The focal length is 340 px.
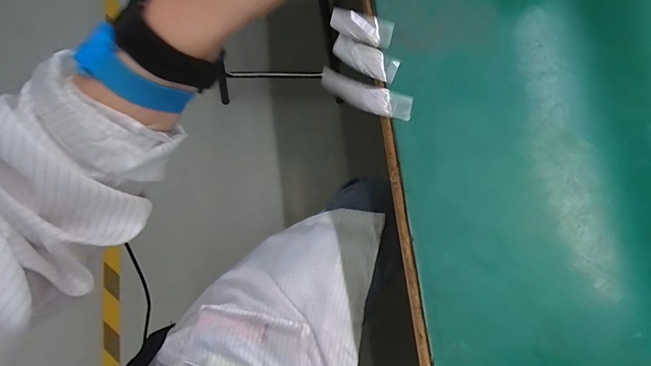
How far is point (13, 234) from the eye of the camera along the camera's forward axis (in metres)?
0.212

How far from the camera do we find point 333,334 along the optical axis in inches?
15.54

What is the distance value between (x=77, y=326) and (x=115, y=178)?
0.426 metres

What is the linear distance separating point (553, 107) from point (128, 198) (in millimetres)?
435

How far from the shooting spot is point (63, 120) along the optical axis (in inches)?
8.09

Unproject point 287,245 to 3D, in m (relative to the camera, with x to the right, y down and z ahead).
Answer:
(-0.050, 0.081, 0.450)

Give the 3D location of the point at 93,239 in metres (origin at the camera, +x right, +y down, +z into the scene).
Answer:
(-0.156, 0.038, 0.232)

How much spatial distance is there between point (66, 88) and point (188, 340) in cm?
28.8

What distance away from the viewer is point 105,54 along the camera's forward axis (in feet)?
0.696

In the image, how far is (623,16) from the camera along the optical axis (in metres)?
0.311

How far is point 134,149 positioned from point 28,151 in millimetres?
54

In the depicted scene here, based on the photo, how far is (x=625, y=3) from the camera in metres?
0.307

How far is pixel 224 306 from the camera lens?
405mm

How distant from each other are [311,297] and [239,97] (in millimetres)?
749

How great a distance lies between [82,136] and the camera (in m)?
0.210

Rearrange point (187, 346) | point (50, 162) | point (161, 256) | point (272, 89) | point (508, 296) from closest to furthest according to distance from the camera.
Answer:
point (50, 162)
point (187, 346)
point (508, 296)
point (161, 256)
point (272, 89)

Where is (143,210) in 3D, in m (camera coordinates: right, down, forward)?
(-0.135, 0.020, 0.256)

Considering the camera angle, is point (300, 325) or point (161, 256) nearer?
point (300, 325)

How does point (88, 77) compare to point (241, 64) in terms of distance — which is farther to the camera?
point (241, 64)

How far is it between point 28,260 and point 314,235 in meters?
0.290

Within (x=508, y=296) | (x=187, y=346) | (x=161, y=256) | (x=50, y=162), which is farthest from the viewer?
(x=161, y=256)

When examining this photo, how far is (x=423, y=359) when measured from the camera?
240 mm

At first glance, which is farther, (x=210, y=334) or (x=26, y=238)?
(x=210, y=334)
